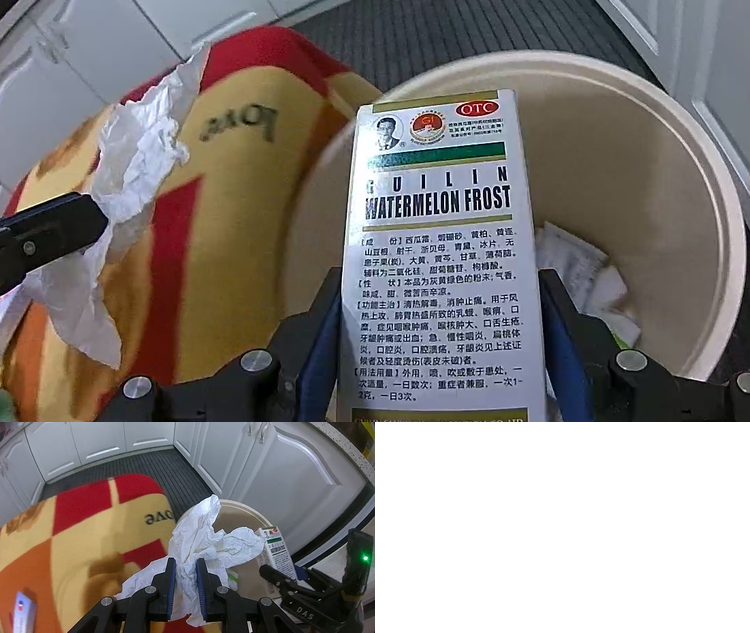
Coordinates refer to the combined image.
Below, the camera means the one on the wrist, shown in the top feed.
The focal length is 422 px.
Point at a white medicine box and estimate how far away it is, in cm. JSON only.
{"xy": [439, 269], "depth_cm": 10.1}
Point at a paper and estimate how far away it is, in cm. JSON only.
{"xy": [137, 153], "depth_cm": 12.3}
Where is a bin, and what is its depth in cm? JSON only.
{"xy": [703, 167], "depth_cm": 19.7}
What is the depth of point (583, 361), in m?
0.075
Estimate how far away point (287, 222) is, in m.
0.236
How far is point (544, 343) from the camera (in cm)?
9.5
